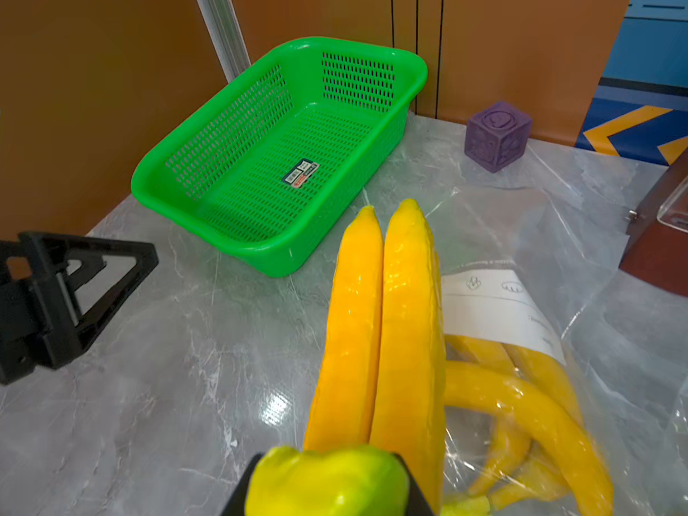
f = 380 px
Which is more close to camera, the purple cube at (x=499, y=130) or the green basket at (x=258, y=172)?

The purple cube.

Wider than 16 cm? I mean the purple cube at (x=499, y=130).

No.

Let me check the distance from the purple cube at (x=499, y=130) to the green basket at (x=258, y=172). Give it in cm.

34.3 cm.

